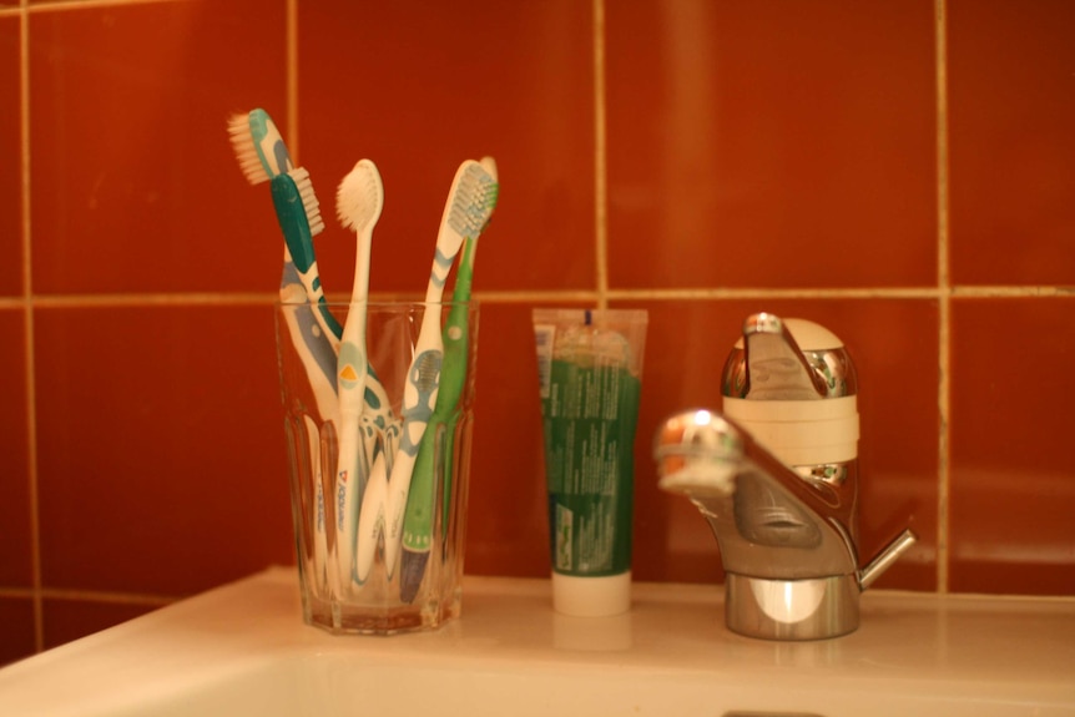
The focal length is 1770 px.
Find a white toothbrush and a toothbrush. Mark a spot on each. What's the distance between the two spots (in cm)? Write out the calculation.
White toothbrush: at (354, 354), depth ≈ 66.6 cm
Toothbrush: at (299, 314), depth ≈ 67.6 cm
Difference in the image plane ≈ 2.7 cm
Depth difference = 67.6 - 66.6 = 1.0 cm
Straight-line distance = √(difference in the image plane² + depth difference²) = √(2.7² + 1.0²) = 2.9 cm
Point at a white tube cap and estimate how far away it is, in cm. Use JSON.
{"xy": [591, 595], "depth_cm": 70.0}
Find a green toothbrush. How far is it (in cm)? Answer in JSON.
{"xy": [440, 415], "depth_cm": 68.0}
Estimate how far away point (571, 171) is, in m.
0.743
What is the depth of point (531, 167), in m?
0.746
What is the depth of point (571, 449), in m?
0.690
